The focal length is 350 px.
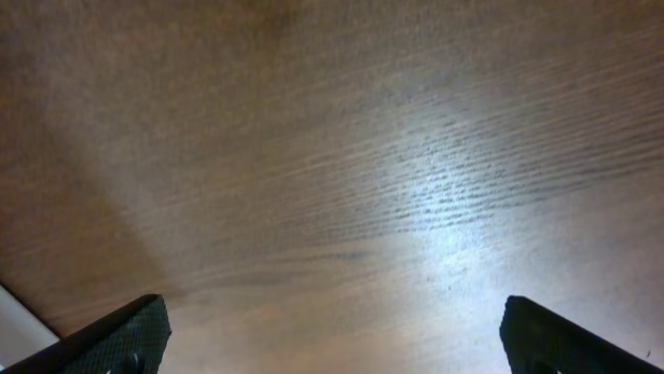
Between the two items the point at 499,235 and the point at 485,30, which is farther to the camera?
the point at 499,235

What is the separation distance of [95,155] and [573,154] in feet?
0.76

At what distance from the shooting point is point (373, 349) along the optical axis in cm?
25.0

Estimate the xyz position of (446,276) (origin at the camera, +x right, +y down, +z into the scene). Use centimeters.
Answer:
(7.1, 5.6, 21.8)

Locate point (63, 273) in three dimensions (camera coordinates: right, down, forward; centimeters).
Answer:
(-14.2, 4.6, 18.3)

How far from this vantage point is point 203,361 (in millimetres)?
235

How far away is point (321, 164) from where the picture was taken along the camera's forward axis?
0.17 meters

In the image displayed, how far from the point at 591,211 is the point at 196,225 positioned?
8.71 inches

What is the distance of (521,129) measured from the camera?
0.552 ft

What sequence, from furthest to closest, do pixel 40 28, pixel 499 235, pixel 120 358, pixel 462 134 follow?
pixel 499 235
pixel 462 134
pixel 40 28
pixel 120 358

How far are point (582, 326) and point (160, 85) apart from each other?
0.32m

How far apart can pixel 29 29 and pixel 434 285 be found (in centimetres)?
23.1

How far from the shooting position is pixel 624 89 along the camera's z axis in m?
0.16

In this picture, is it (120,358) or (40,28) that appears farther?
(40,28)

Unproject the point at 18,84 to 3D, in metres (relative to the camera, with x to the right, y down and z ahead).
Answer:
(-0.120, -0.039, 0.132)

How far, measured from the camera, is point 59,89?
13.5 centimetres

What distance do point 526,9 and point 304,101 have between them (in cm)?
9.7

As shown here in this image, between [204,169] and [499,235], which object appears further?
[499,235]

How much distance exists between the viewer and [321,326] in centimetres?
22.9

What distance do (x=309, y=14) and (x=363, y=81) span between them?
34 millimetres

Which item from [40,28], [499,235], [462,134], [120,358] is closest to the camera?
[120,358]

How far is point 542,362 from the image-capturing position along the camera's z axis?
79 millimetres

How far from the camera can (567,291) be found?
0.24 metres
